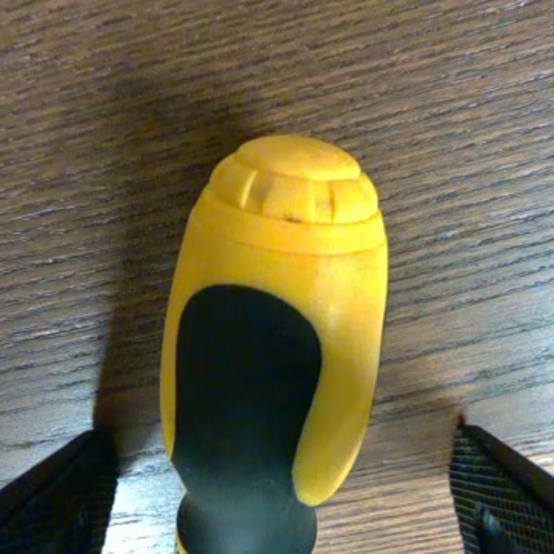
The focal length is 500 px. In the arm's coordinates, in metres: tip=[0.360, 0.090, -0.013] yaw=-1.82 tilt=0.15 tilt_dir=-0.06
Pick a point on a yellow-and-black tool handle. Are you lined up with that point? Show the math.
Yellow-and-black tool handle: at (279, 285)
Going straight down, the gripper lands at: (280, 454)
Offset right in the image ≈ 0.000 m
Offset up in the image ≈ 0.043 m
Image right, in the arm's axes = (cos(yaw), sin(yaw)) = (cos(-1.82), sin(-1.82)) = (-0.247, -0.969)
Image up, in the arm's axes = (-sin(yaw), cos(yaw)) = (0.969, -0.247)
Move = offset right · image right + offset up · image up = 0.000 · (-0.247, -0.969) + 0.043 · (0.969, -0.247) = (0.042, -0.011) m
Target = tip + move = (0.360, 0.090) + (0.042, -0.011) = (0.402, 0.079) m
Length of the move = √(0.042² + (-0.011)²) = 0.043 m
Lined up (within 0.02 m)? 0.043 ≥ 0.02, so no
